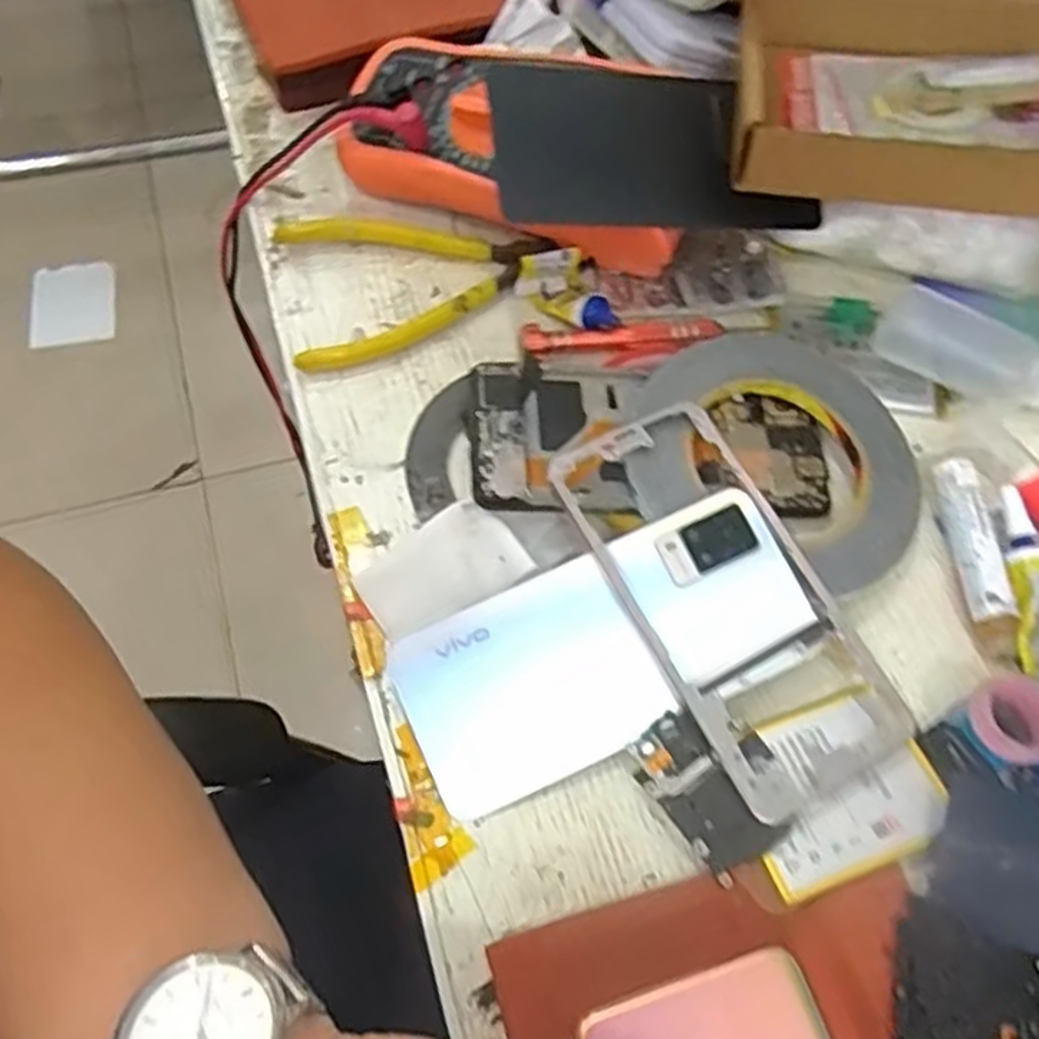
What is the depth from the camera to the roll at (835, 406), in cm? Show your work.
Edges: (630, 399), (919, 518)
Actual size across the line of sight ~ 13.2 cm
Size in pixels = sqrt((919 - 630)**2 + (518 - 399)**2) = 313 px
Focal length ~ 900 px
Distance from the camera = focal length * actual size / size in pixels = 900 * 13.2 / 313 = 38.0 cm
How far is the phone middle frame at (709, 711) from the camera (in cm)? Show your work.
Edges: (610, 428), (847, 786)
Actual size across the line of sight ~ 16.6 cm
Size in pixels = sqrt((847 - 610)**2 + (786 - 428)**2) = 429 px
Distance from the camera = focal length * actual size / size in pixels = 900 * 16.6 / 429 = 34.8 cm
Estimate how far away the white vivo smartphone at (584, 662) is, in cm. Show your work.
Edges: (416, 741), (788, 562)
Actual size across the line of sight ~ 15.5 cm
Size in pixels = sqrt((788 - 416)**2 + (741 - 562)**2) = 413 px
Distance from the camera = focal length * actual size / size in pixels = 900 * 15.5 / 413 = 33.8 cm
